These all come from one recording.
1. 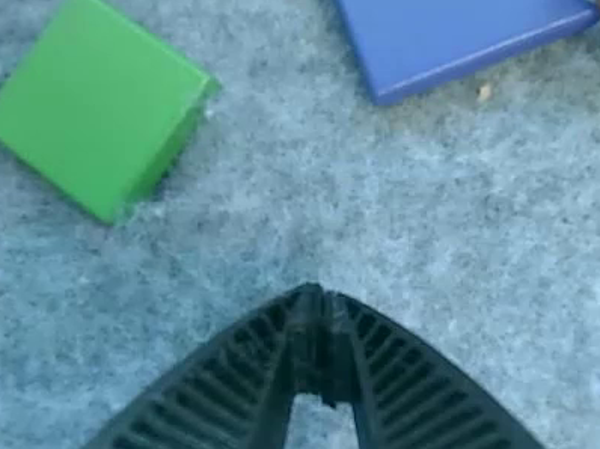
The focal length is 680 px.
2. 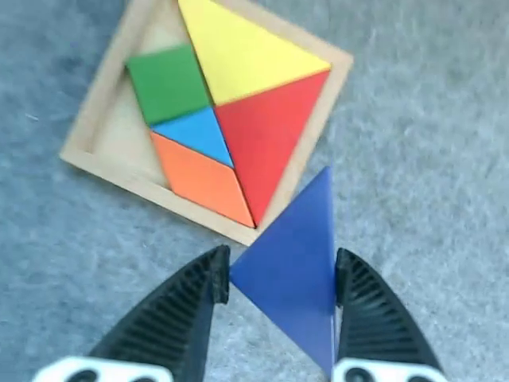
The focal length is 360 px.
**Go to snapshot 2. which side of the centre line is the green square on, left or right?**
left

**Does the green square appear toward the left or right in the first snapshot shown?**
left

